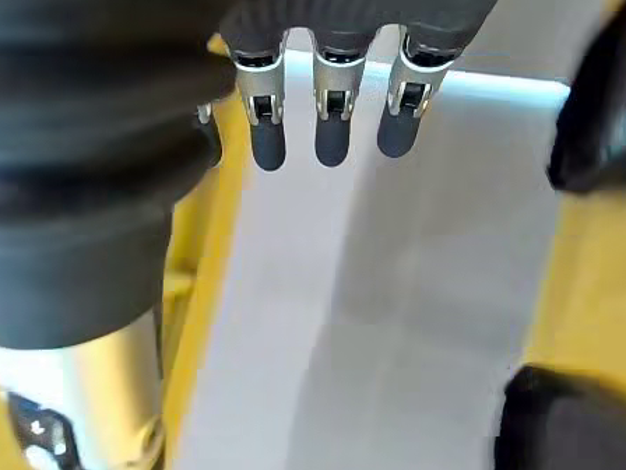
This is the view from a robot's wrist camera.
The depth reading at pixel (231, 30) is 9 centimetres.
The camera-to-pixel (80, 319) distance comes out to 7 centimetres.
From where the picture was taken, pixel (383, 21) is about 8 centimetres away.
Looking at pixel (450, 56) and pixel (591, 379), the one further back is pixel (450, 56).
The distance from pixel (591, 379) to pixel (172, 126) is 10 centimetres.
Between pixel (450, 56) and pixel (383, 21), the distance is 5 centimetres.
